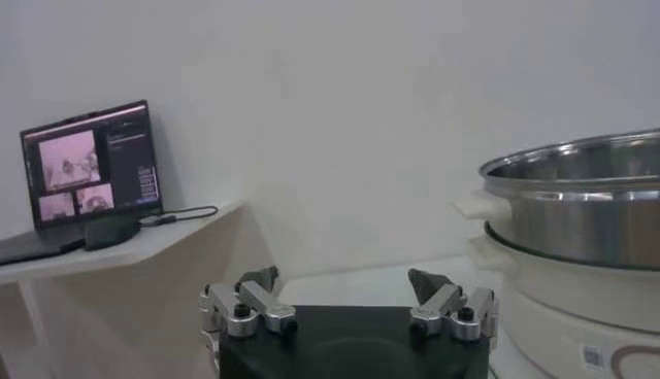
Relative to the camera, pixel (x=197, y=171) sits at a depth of 78 centimetres.
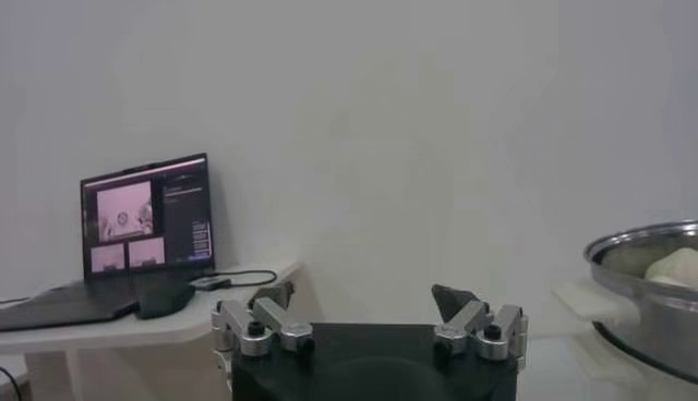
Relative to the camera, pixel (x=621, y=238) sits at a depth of 44 centimetres.
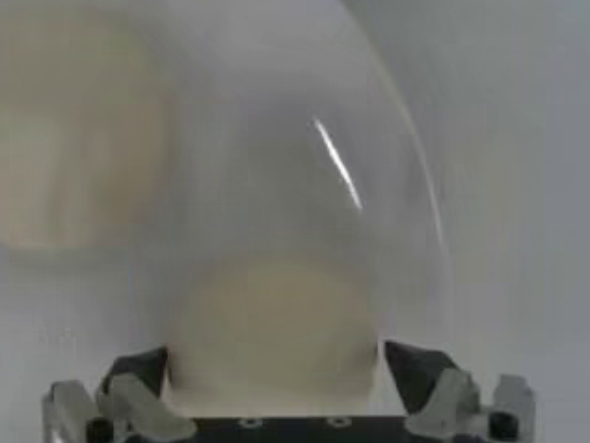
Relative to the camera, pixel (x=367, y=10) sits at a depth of 26 centimetres.
